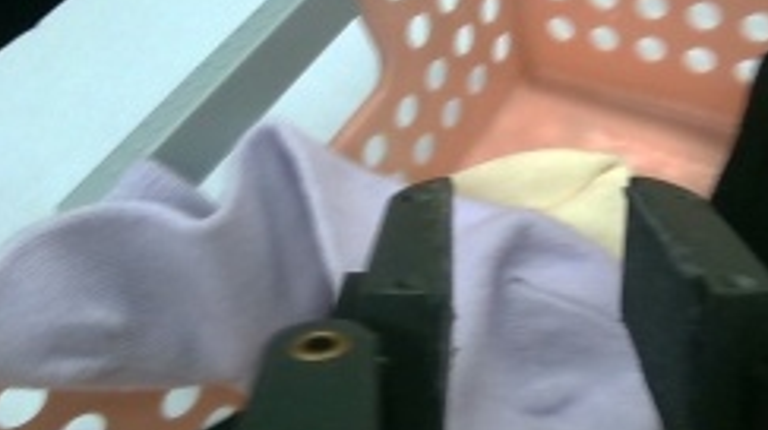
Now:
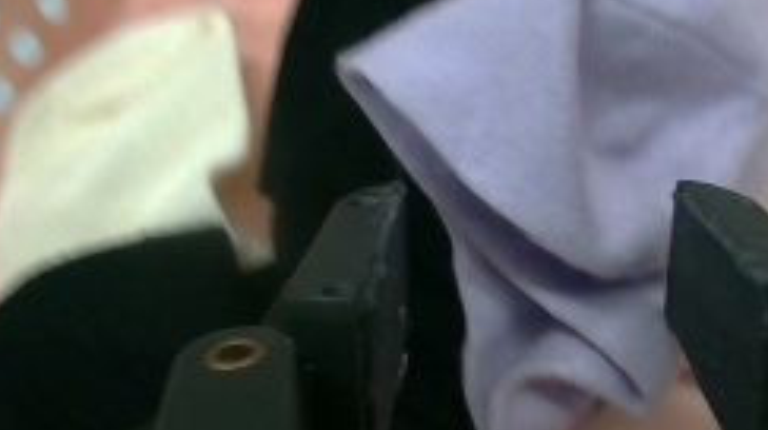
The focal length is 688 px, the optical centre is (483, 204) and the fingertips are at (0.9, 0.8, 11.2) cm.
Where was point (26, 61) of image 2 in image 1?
[421, 161]
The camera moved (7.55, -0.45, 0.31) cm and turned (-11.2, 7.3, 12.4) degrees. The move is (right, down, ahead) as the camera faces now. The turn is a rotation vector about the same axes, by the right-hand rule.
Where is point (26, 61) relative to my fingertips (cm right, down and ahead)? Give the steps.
Same point in image 1: (421, 161)
Lens distortion: small
Corrected for the turn = (421, 161) rotated by (11.2, -7.3, -12.4) degrees = (305, 46)
Shift in x = 305 - 26 = 279 px
Pixels from centre = 305 - 483 = -178 px
Depth = (focal length * move right - pixels from centre * move ahead) / shift = (688 * 7.55 - (-178) * 0.31) / 279 = (5194.4 - (-55.18)) / 279 = 5249.58 / 279 = 18.8 cm
Right of the camera = (x - centre x) * depth / focal length = (26 - 483) * 18.8 / 688 = -12.5 cm
Down from the camera = (y - centre y) * depth / focal length = (61 - 204) * 18.8 / 688 = -3.9 cm
Offset = (right, down, depth) - fingertips = (-12.5, -3.9, 18.8) - (0.9, 0.8, 11.2) = (-13.4, -4.7, 7.6) cm
Between the fingers? no
